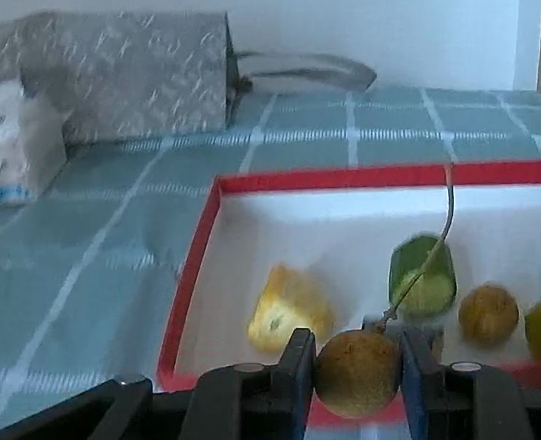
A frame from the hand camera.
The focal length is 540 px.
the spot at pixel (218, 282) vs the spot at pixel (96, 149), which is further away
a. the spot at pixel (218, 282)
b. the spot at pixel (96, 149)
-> b.
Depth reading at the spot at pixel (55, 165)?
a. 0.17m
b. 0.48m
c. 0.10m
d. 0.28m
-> b.
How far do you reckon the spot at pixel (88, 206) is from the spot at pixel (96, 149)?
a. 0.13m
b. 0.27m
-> a.
